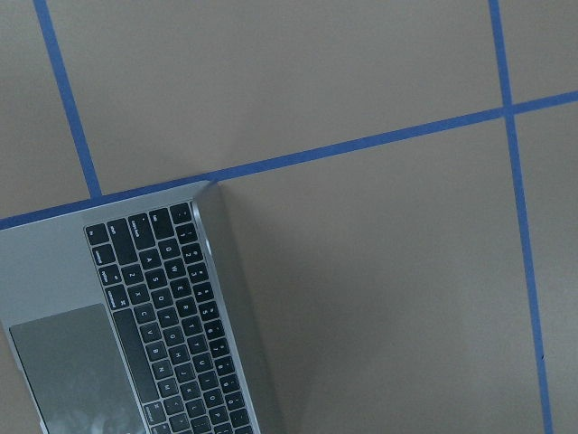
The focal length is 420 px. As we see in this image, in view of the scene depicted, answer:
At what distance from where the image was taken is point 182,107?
377 mm

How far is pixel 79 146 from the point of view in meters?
0.368

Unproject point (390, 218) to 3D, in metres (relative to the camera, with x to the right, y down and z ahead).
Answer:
(0.100, 0.000, 0.413)

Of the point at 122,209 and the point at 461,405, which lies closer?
the point at 122,209

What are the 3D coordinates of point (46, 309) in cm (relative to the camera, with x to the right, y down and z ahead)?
(-21.7, 8.1, 37.5)

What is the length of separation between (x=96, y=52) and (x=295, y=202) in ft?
0.716

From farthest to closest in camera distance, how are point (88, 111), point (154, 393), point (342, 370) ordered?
point (342, 370) > point (154, 393) > point (88, 111)

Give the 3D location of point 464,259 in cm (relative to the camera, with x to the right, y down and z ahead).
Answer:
(17.9, 4.1, 42.8)

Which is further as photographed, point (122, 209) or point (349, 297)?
point (349, 297)

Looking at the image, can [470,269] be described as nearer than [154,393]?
No

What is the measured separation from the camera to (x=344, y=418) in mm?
437

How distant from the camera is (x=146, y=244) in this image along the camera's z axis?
0.378 meters

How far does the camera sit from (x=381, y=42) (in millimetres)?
388

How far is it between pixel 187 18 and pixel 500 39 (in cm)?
29.4

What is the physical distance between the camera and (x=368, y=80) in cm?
39.2

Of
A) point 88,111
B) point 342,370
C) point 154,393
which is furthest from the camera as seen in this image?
point 342,370

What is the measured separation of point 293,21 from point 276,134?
10.1 cm

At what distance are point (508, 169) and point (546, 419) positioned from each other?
286mm

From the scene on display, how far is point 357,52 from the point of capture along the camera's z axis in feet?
1.270

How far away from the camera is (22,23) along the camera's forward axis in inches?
13.80

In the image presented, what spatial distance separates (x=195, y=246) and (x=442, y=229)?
0.243 m

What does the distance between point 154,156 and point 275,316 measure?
0.190 m

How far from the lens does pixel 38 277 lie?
14.62 inches
